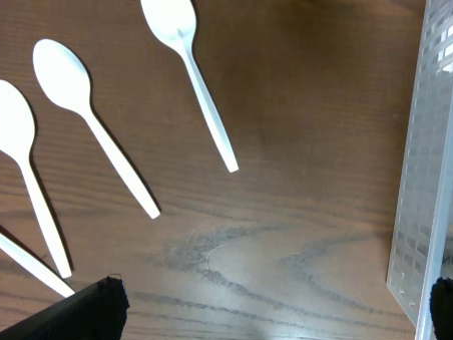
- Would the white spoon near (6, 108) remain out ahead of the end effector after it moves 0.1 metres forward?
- Yep.
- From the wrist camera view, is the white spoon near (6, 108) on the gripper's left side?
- Yep.
